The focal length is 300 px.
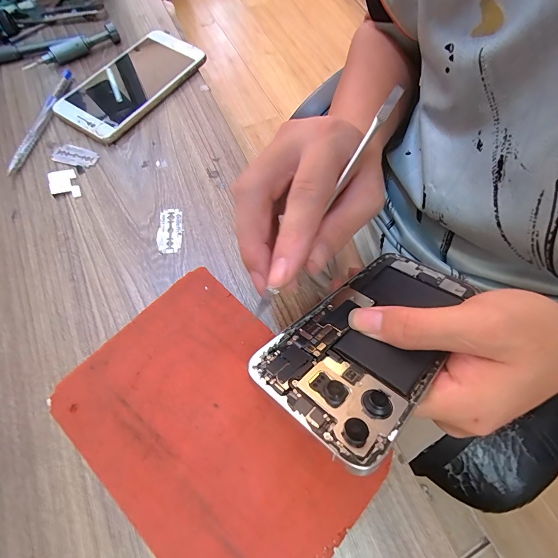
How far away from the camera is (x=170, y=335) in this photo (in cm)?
17.9

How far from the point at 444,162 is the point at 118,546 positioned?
0.37 meters

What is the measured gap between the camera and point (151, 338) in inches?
7.01

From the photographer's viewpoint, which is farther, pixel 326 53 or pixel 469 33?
pixel 326 53

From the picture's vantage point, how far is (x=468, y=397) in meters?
0.15

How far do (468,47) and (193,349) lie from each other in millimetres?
283

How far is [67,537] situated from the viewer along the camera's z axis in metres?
0.17

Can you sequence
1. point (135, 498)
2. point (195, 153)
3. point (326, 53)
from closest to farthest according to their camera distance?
1. point (135, 498)
2. point (195, 153)
3. point (326, 53)

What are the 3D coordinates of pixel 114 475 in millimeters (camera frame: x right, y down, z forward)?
(-83, 99, 152)

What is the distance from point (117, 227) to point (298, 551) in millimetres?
253

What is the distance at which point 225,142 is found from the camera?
0.961 ft

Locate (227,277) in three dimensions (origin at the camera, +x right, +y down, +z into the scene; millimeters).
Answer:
(-41, -1, 238)

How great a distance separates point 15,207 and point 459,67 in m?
0.38

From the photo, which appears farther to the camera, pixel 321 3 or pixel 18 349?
pixel 321 3

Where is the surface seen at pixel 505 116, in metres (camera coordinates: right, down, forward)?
(0.165, -0.118, 0.220)

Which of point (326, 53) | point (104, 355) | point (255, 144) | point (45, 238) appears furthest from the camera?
point (326, 53)

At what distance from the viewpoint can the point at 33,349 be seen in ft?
0.71

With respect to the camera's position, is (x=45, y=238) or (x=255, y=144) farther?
(x=255, y=144)

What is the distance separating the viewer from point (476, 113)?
236 millimetres

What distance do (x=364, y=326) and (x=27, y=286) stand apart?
25.5cm

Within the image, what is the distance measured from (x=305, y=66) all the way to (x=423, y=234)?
4.898 feet

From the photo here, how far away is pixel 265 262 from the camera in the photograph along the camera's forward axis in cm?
16.3

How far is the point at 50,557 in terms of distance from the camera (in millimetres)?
171
